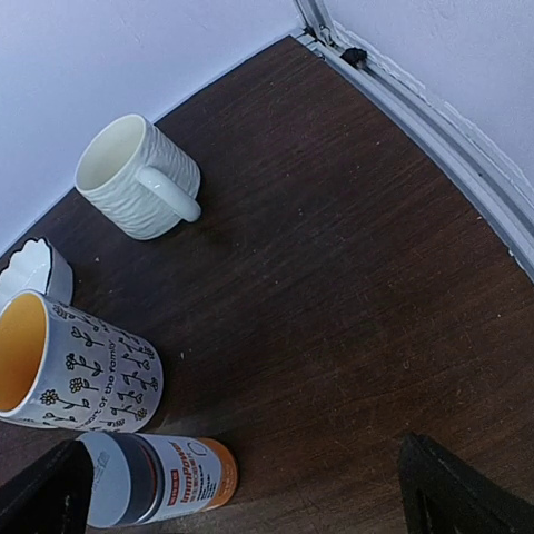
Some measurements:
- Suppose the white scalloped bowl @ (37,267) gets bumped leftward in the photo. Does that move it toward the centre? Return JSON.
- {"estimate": "no"}
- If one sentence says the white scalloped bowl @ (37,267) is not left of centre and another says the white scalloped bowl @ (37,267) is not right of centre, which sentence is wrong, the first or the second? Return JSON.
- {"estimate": "the first"}
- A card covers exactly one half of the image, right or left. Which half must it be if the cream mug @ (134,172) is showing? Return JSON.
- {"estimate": "right"}
